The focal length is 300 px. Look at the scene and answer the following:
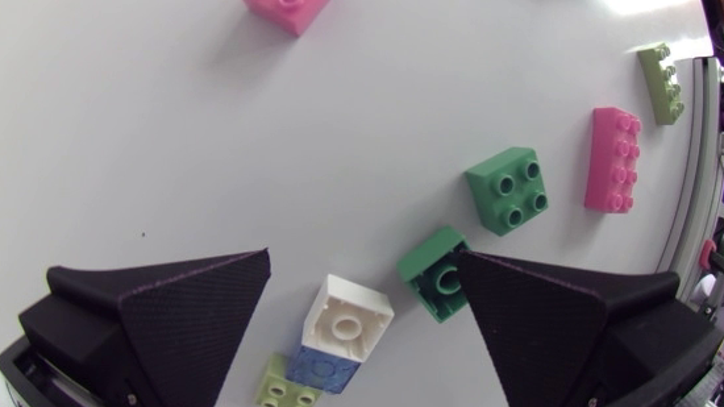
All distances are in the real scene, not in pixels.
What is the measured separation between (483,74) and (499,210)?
66 mm

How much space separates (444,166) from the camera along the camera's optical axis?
0.446 ft

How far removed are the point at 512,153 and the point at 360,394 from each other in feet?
0.541

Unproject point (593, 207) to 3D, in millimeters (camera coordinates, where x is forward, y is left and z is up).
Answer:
(143, -140, -6)

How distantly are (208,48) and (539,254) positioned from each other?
0.684 feet

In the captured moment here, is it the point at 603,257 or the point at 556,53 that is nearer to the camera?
the point at 556,53

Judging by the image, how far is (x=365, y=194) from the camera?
0.135 metres

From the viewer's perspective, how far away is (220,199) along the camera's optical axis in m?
0.129

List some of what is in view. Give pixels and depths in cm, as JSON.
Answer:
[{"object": "green brick", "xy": [441, 271], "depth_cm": 12.4}, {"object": "white brick", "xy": [348, 322], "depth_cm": 12.7}]

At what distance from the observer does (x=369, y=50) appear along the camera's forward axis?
0.397ft

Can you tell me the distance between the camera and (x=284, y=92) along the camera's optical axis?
0.122m

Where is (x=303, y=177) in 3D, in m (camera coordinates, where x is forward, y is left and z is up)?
(0.131, 0.026, 0.011)

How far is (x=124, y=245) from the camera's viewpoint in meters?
0.129

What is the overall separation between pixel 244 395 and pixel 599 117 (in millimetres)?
284

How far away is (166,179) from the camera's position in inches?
4.89

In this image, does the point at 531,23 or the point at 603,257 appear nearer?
the point at 531,23

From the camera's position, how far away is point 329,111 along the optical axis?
0.126 metres
